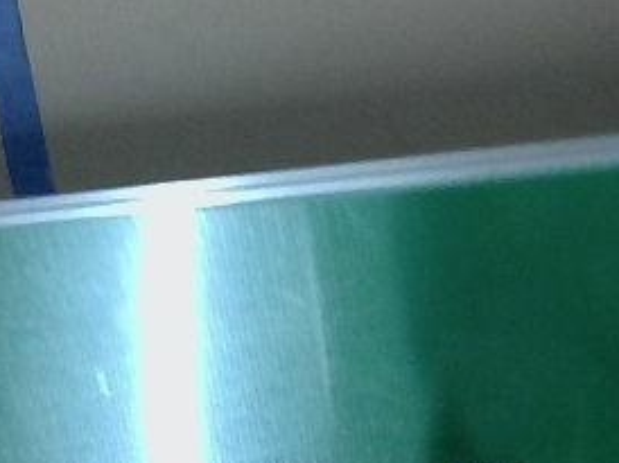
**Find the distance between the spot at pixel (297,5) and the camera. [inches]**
About 8.8 in

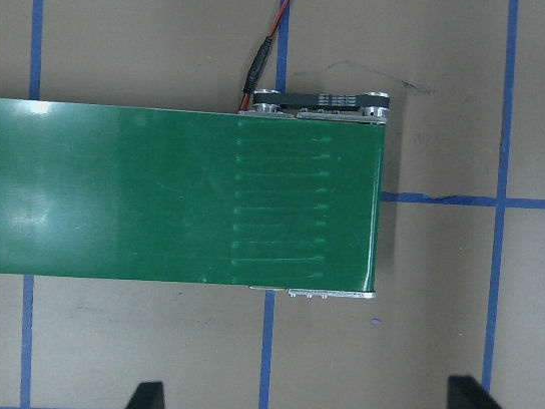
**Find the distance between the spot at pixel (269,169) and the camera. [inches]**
About 16.1 in

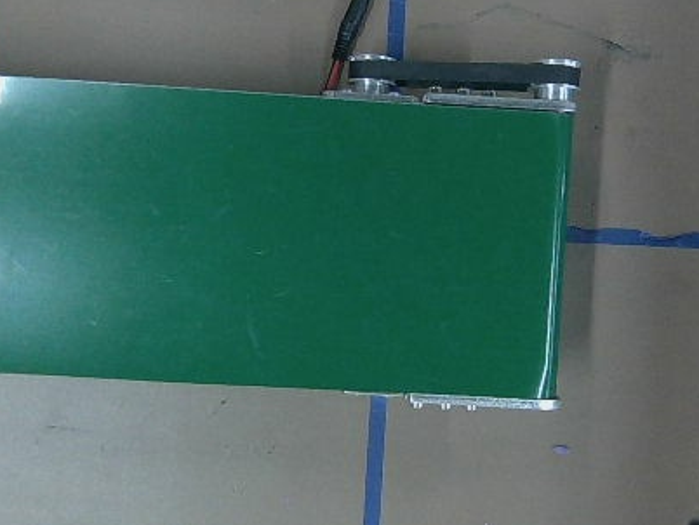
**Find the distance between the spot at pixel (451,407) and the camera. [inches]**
About 19.2 in

